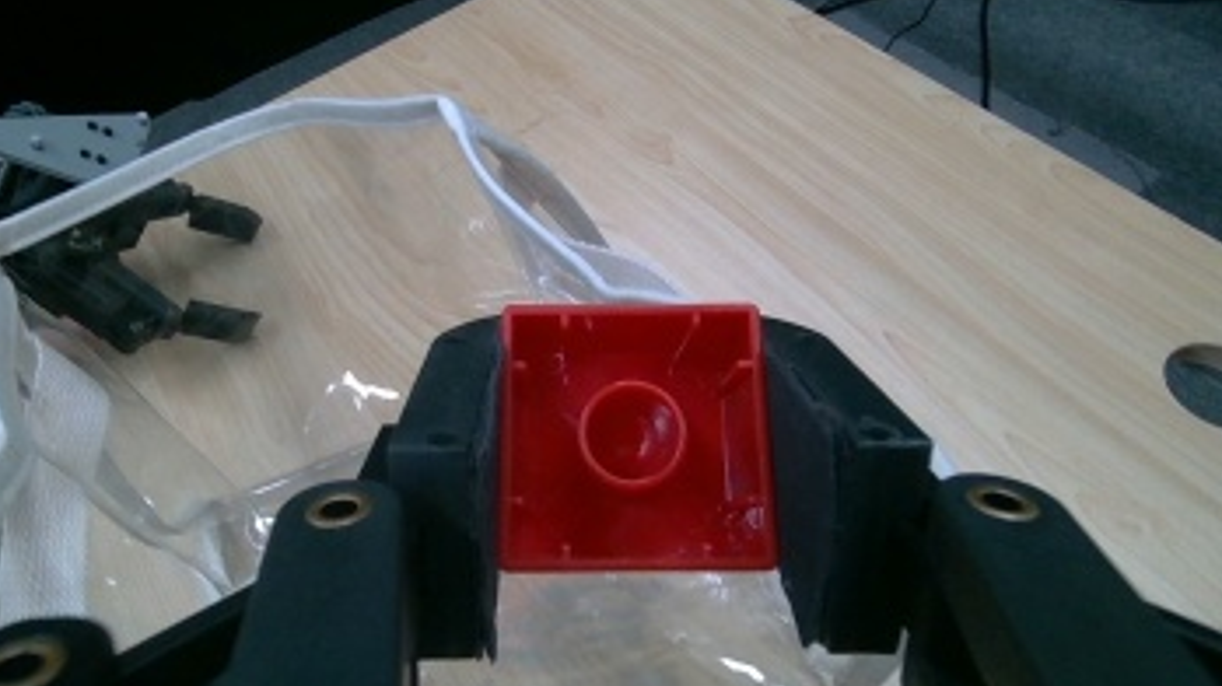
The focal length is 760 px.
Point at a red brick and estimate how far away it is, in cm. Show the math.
Position in the image: (635, 435)
Edges: (637, 309), (637, 568)
Span in the image = 568 - 309 = 259 px
Real span ≈ 3.2 cm
Distance from the camera = focal length * real span / span in the image = 760 * 3.2 / 259 = 9.4 cm
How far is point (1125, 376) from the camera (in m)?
0.377
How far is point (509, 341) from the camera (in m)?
0.100
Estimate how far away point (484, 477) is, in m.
0.083
